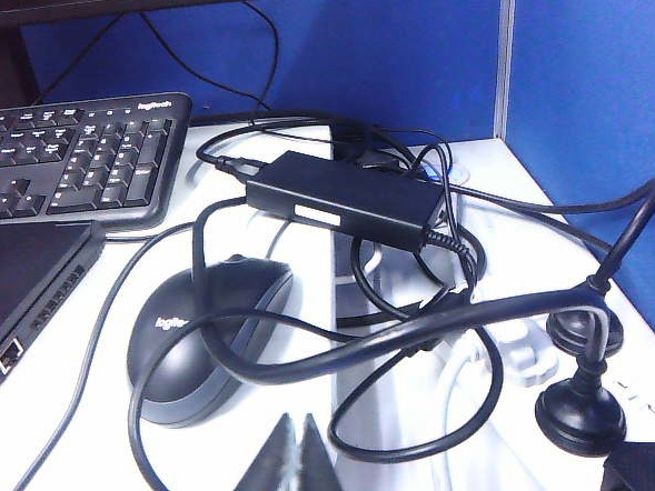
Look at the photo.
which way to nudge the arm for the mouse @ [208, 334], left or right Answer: Left for the mouse @ [208, 334].
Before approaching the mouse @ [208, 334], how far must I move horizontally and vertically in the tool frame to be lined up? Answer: Move 4.6 centimeters left and 6.1 centimeters down.
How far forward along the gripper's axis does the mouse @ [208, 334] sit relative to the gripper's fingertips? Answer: The mouse @ [208, 334] is 8.4 centimeters ahead.
